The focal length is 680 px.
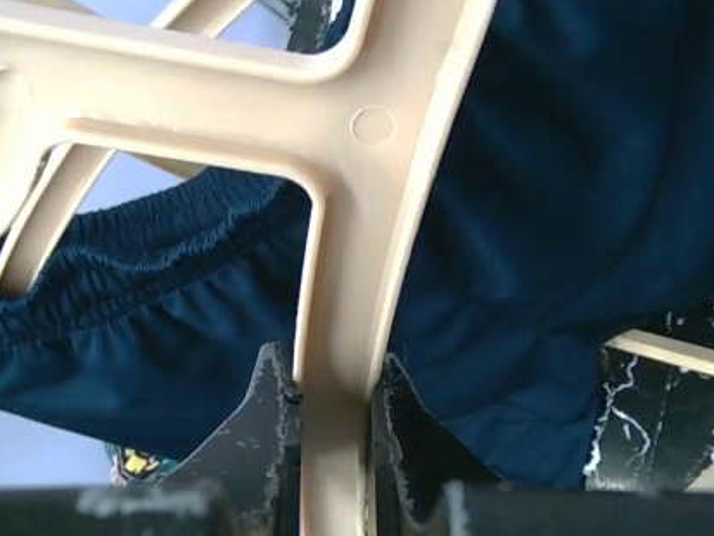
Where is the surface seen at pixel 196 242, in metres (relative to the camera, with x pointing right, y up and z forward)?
(-0.061, 0.010, 0.258)

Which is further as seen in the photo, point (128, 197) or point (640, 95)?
point (128, 197)

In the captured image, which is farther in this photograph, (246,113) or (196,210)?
(196,210)

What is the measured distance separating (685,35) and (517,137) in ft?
0.210

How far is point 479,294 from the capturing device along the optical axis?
1.132 feet

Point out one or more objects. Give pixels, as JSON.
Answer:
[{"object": "hanger", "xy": [360, 134]}]

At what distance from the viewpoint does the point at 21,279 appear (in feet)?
0.829

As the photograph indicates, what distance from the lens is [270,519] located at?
0.064 metres

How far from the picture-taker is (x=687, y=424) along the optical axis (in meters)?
0.498

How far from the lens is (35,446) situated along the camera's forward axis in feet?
2.715

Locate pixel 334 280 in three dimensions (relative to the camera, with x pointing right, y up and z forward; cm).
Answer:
(-0.4, -0.2, 11.2)

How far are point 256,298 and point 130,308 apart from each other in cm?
5.2

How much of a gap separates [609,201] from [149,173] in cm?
72.3

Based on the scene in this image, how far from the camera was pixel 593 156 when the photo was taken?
0.277 m

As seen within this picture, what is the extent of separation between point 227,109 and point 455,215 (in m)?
0.200

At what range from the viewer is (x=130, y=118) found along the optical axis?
0.320 feet

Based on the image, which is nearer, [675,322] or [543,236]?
[543,236]

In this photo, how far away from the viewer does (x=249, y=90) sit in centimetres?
9.4
